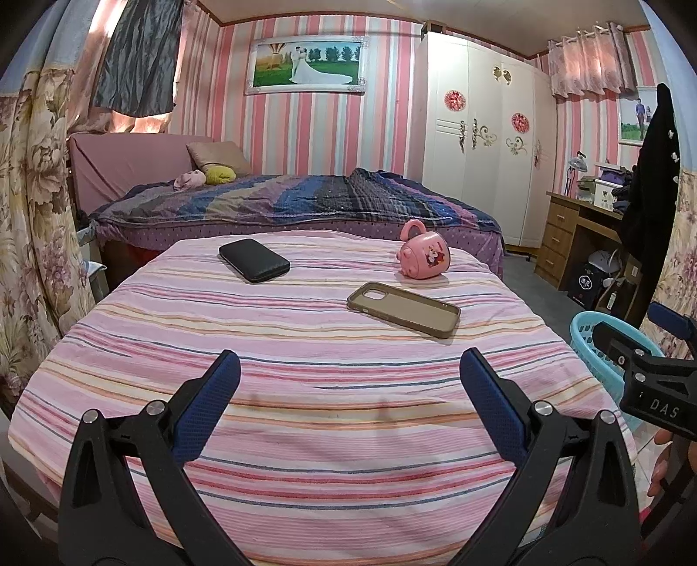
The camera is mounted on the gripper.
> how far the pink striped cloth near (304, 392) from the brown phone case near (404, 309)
18.8cm.
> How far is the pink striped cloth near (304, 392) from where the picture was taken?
21.8cm.
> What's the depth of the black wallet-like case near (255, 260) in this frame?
44.9cm.
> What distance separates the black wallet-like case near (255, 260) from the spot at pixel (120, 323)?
25.4cm.
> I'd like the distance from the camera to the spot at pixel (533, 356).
25.8cm.
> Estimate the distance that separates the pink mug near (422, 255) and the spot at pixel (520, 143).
259.8cm.
